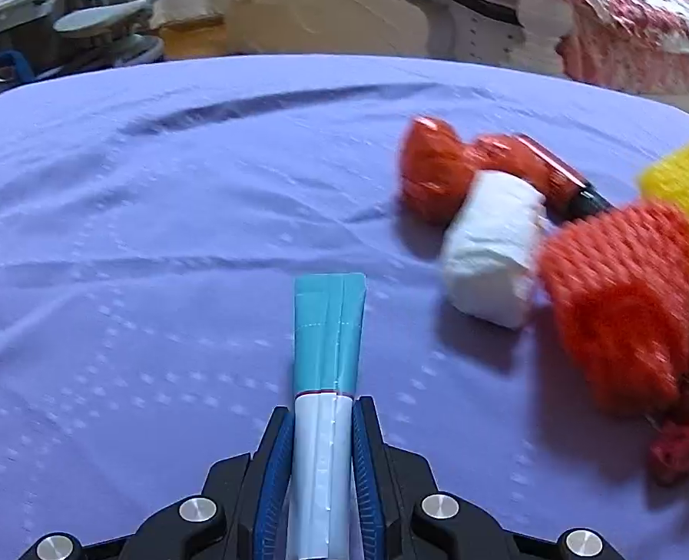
From the viewpoint of this photo, the flat packet at [322, 372] is 13 centimeters away.
The spot at [459, 271] sits 17 centimeters from the camera.
The white wad at [496, 260] appears at a camera distance of 16 centimeters.
A straight line from the purple table at [44, 287] to the white wad at [496, 260] would be 19 centimeters long.
Weighing the spot at [149, 55] against the spot at [539, 358] for camera distance, the nearer is the spot at [539, 358].
